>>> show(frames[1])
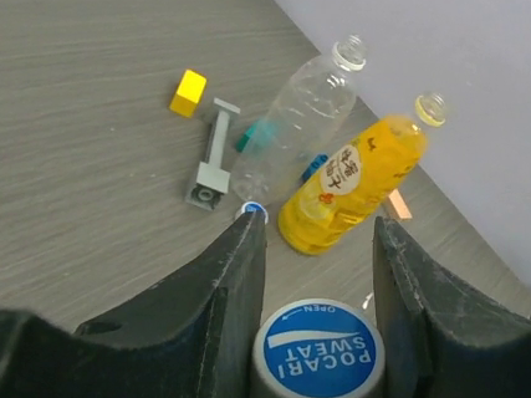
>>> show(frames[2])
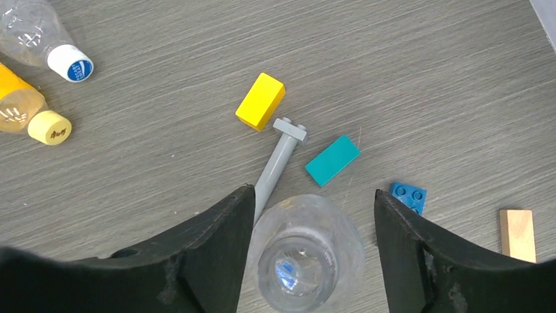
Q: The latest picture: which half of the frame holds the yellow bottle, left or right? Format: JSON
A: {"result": "left"}
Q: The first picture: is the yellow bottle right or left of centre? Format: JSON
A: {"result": "right"}
